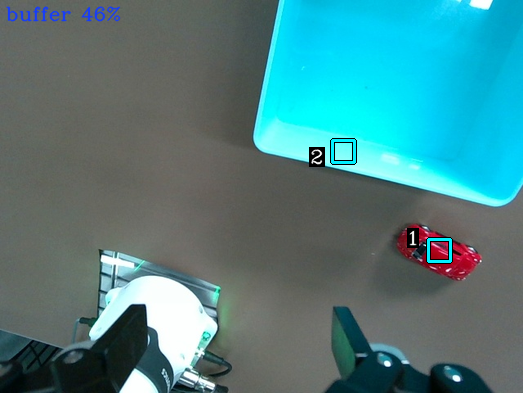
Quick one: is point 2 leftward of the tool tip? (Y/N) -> N
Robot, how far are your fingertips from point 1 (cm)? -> approx. 31.7 centimetres
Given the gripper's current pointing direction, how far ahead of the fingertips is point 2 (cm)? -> approx. 17.6 centimetres
